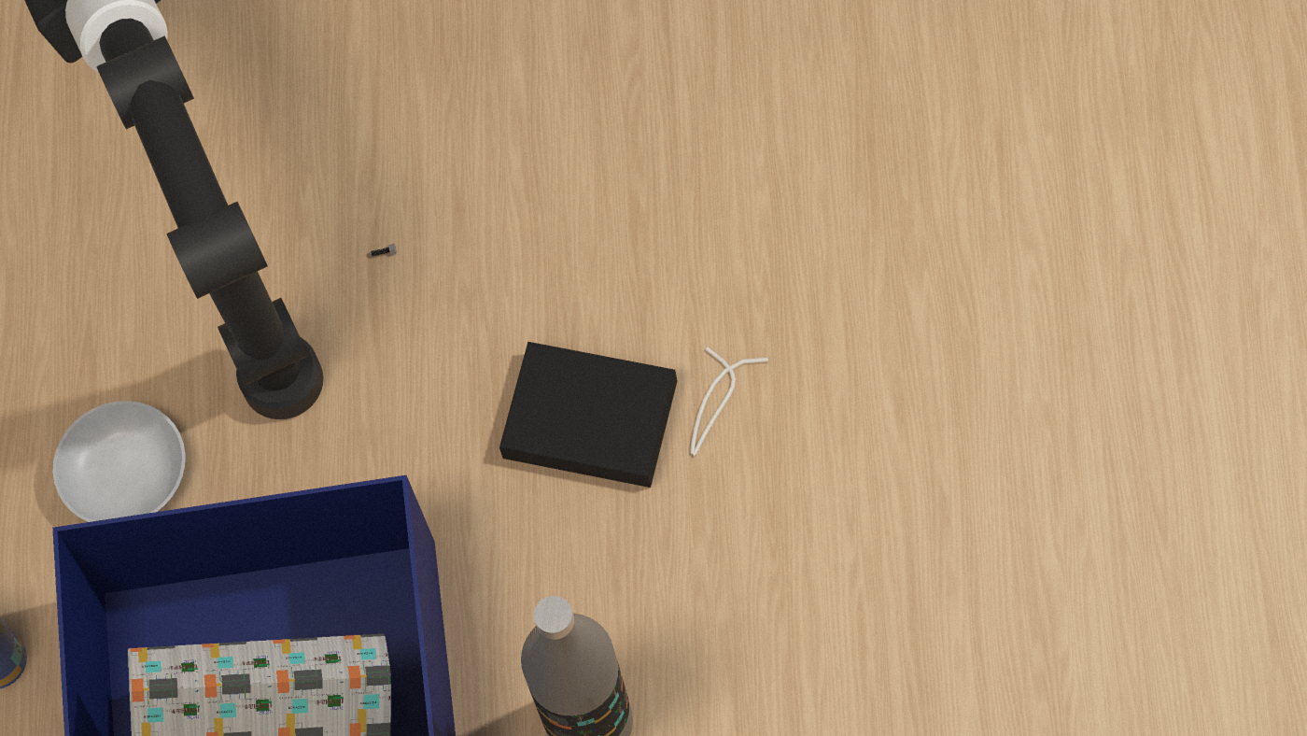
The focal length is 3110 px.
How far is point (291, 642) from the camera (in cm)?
255.2
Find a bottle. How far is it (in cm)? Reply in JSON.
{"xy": [574, 673], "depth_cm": 246.7}
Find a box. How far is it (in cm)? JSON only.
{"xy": [588, 414], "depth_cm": 275.3}
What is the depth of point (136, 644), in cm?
273.0
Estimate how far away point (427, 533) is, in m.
2.692
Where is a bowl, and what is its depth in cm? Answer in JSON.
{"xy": [119, 461], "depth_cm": 279.7}
